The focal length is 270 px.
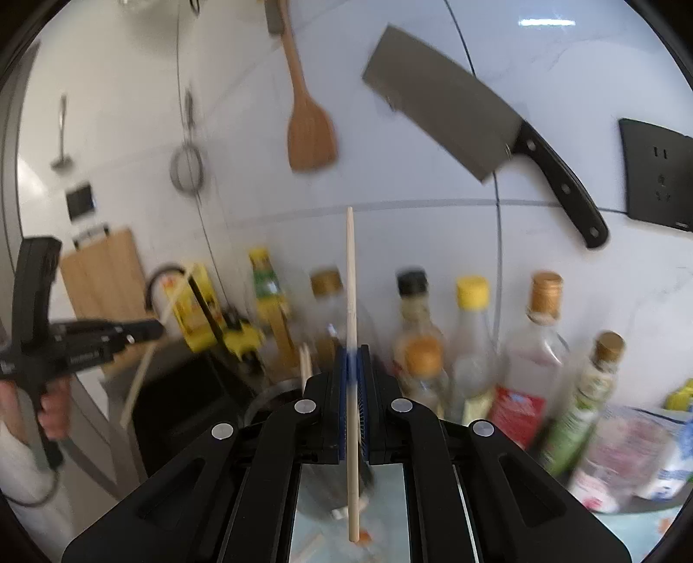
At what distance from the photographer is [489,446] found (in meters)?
0.058

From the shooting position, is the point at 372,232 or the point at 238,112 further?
the point at 238,112

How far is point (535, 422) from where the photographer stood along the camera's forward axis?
0.657 ft

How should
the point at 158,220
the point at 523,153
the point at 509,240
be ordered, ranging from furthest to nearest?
the point at 158,220 → the point at 509,240 → the point at 523,153

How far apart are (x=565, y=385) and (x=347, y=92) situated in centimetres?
43.6

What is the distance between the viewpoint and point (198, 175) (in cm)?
56.1

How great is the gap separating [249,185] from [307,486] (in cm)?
49.5

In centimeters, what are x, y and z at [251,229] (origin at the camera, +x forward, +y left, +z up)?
(52.6, 19.6, 12.3)

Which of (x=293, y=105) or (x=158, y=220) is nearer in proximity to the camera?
(x=293, y=105)

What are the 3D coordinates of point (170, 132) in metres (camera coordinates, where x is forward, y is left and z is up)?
(0.584, 0.538, 0.477)

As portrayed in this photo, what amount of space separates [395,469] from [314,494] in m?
0.133

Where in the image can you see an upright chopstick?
(351, 303)

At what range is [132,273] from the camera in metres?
0.566

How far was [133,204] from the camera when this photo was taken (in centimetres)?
55.2

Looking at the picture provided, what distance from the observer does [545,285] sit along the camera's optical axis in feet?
0.569

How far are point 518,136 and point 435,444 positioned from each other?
23.2 centimetres

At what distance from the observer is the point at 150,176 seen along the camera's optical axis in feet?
1.882

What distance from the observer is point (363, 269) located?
0.367m
